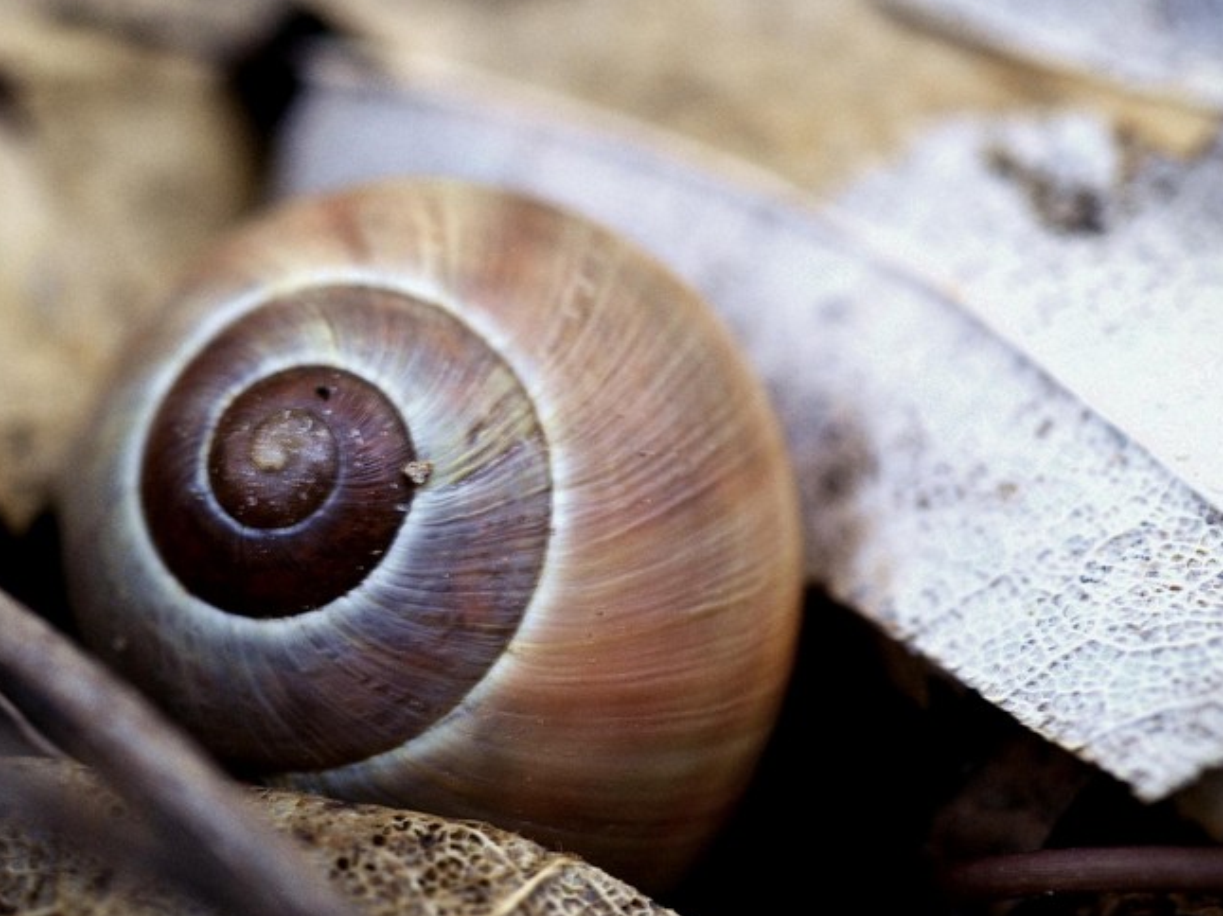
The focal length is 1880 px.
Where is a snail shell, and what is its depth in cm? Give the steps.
Pixel: (447, 521)
Edge pixels: (129, 362), (782, 686)
Size in the image = sqrt((782 - 129)**2 + (686 - 362)**2) = 729 px
Actual size ~ 2.0 cm
Distance from the camera = focal length * actual size / size in the image = 1880 * 2.0 / 729 = 5.2 cm
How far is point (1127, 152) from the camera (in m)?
0.062
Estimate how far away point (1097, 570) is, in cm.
5.2
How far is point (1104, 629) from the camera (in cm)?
5.0
